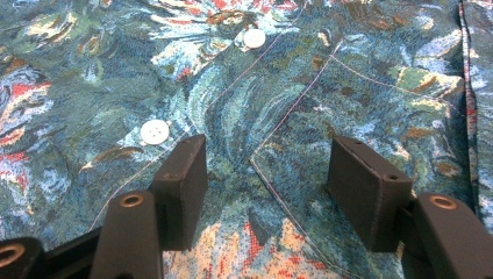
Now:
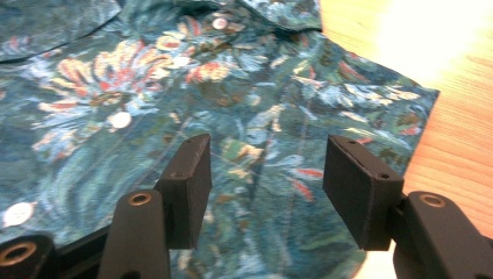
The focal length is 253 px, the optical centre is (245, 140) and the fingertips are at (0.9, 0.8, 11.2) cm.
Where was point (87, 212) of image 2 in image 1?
[236, 137]
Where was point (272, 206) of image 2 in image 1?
out of view
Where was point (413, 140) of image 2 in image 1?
out of view
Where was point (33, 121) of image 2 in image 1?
[148, 30]
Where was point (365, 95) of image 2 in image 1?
out of view
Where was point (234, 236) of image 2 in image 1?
[432, 181]
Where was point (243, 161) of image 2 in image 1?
[431, 90]
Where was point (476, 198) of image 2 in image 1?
out of view
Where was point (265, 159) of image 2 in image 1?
[472, 88]
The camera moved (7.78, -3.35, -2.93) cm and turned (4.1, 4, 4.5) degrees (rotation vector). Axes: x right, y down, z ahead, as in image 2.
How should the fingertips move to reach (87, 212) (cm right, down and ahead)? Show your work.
Same point in image 1: (236, 137)
Lens distortion: small
With the camera's turn undone = (236, 137) rotated by (-4.1, -4, -4.5) degrees = (219, 157)
Parallax in x = 219 - 87 = 132 px
Pixels from centre = 219 - 245 = -26 px
Depth = (focal length * move right - pixels from centre * move ahead) / parallax = (253 * 7.78 - (-26) * (-2.93)) / 132 = (1968.34 - 76.18) / 132 = 1892.16 / 132 = 14.3 cm
Right of the camera = (x - centre x) * depth / focal length = (87 - 245) * 14.3 / 253 = -8.9 cm
Down from the camera = (y - centre y) * depth / focal length = (212 - 140) * 14.3 / 253 = 4.1 cm
Offset = (right, down, depth) - fingertips = (-8.9, 4.1, 14.3) - (0.9, 0.8, 11.2) = (-9.8, 3.3, 3.1) cm
Between the fingers? no
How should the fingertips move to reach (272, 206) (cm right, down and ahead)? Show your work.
Same point in image 1: out of view, so can't triangulate
Depth by eye ≈ 12.7 cm
Right of the camera = (x - centre x) * depth / focal length = (272 - 245) * 12.7 / 253 = 1.4 cm
Down from the camera = (y - centre y) * depth / focal length = (206 - 140) * 12.7 / 253 = 3.3 cm
Offset = (right, down, depth) - fingertips = (1.4, 3.3, 12.7) - (0.9, 0.8, 11.2) = (0.5, 2.5, 1.5) cm
Between the fingers? no
